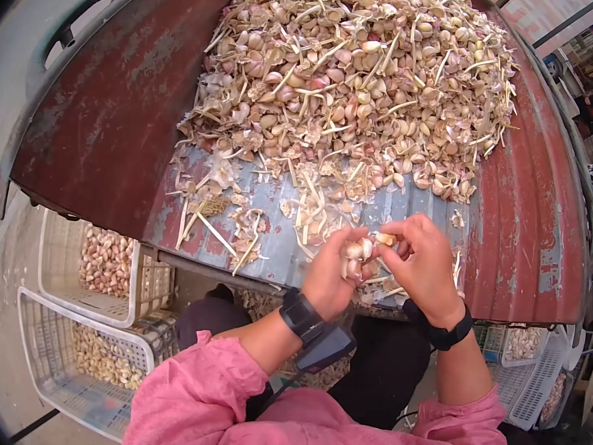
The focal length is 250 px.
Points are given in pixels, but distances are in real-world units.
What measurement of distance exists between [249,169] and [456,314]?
360 millimetres

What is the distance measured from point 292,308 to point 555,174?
45.2 centimetres

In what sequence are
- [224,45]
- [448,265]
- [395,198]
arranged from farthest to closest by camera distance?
[395,198] > [224,45] > [448,265]

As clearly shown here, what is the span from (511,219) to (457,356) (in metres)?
0.268

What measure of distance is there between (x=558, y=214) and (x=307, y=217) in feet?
1.324

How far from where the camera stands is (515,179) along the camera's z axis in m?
0.331

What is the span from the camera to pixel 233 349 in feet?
0.829

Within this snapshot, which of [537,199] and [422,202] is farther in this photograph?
[422,202]

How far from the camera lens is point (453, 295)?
0.231 m

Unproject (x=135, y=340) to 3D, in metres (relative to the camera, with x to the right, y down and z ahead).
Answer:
(-0.356, 0.249, 0.414)

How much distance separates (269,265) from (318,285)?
100 mm

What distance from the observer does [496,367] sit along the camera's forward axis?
76.0 cm

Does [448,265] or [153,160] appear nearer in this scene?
[448,265]

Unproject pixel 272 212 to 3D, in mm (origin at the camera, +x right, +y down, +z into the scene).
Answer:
(-36, -16, 382)

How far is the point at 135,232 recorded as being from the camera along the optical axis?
12.60 inches

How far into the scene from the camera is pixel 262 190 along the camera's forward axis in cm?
39.1

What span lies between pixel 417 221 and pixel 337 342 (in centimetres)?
16.5

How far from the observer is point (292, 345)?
265 mm

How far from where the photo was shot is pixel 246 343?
25.6cm

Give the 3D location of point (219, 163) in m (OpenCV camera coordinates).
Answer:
(-0.122, -0.091, 0.372)

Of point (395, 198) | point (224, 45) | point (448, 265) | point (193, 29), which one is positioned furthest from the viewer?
point (395, 198)

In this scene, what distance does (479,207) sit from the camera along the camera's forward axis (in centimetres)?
41.6

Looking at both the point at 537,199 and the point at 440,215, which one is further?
the point at 440,215
